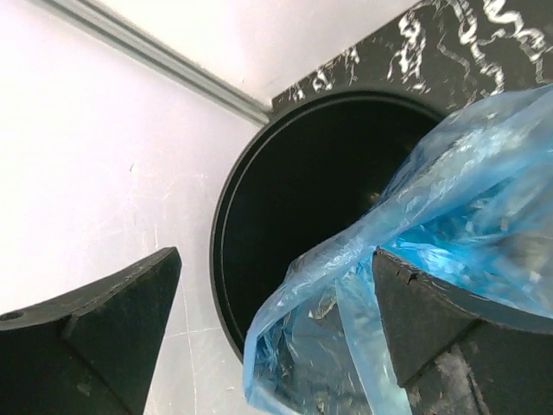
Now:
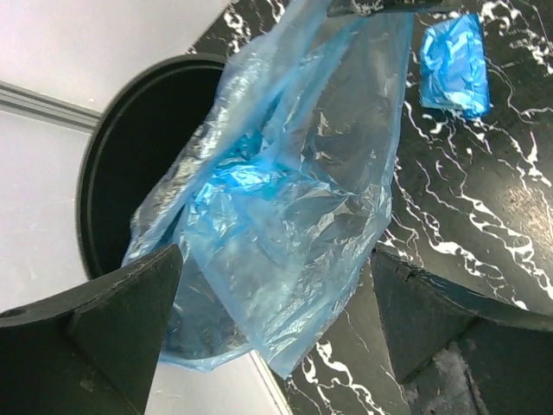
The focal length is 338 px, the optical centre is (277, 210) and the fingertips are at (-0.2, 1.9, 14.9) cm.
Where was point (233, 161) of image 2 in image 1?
[423, 236]
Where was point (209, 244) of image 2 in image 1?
[360, 310]
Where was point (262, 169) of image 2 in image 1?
[457, 257]
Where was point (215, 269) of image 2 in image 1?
[358, 338]
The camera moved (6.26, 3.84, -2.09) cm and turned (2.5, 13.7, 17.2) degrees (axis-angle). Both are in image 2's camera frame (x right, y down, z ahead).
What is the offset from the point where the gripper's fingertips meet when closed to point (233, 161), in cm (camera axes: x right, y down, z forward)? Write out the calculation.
Same point in image 1: (423, 236)
Lens distortion: small
Without the rotation = (423, 236) rotated by (-2.5, -13.7, -17.2) degrees = (339, 219)
Disparity in x = 339 − 233 = 106 px
Pixels from centre = 339 − 277 = 62 px
Depth = (focal length × move right − pixels from centre × move ahead) / disparity = (338 × 6.26 − 62 × (-2.09)) / 106 = (2115.88 − (-129.58)) / 106 = 2245.46 / 106 = 21.2 cm
Right of the camera = (x − centre x) × depth / focal length = (233 − 277) × 21.2 / 338 = -2.8 cm
Down from the camera = (y − centre y) × depth / focal length = (161 − 210) × 21.2 / 338 = -3.1 cm
From the fingertips = (right, down, depth) − fingertips = (-2.8, -3.1, 21.2) − (-0.2, 1.9, 14.9) = (-2.6, -5.0, 6.3) cm
If I closed now, would that point be between the fingertips? no
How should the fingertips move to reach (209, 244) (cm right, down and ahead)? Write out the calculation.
Same point in image 1: (360, 310)
Lens distortion: small
Without the rotation = (360, 310) rotated by (-2.5, -13.7, -17.2) degrees = (306, 305)
Disparity in x = 306 − 209 = 97 px
Pixels from centre = 306 − 277 = 29 px
Depth = (focal length × move right − pixels from centre × move ahead) / disparity = (338 × 6.26 − 29 × (-2.09)) / 97 = (2115.88 − (-60.61)) / 97 = 2176.49 / 97 = 22.4 cm
Right of the camera = (x − centre x) × depth / focal length = (209 − 277) × 22.4 / 338 = -4.5 cm
Down from the camera = (y − centre y) × depth / focal length = (244 − 210) × 22.4 / 338 = 2.3 cm
From the fingertips = (right, down, depth) − fingertips = (-4.5, 2.3, 22.4) − (-0.2, 1.9, 14.9) = (-4.3, 0.4, 7.5) cm
If I closed now, would that point be between the fingertips? no
